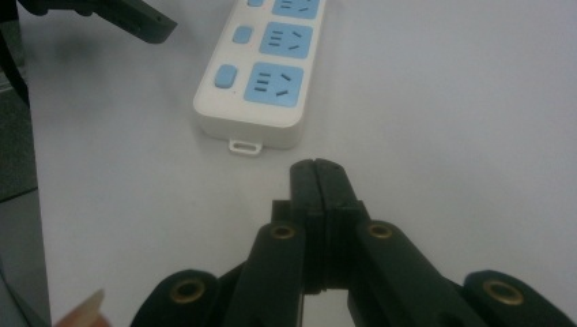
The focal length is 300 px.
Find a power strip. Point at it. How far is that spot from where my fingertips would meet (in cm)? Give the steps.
Where the fingertips would meet: pixel (311, 186), depth ~ 11.2 cm
Power strip: pixel (253, 89), depth ~ 19.1 cm
Forward = object depth - fingertip depth = 19.1 - 11.2 = 7.9 cm
Right of the fingertips ~ -3.1 cm
Down from the fingertips ~ -5.7 cm
Distance = sqrt(forward**2 + right**2 + down**2) = sqrt(7.9**2 + (-3.1)**2 + (-5.7)**2) = 10.2 cm
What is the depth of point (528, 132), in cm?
21.2
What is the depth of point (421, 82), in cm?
23.2
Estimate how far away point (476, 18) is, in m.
0.265
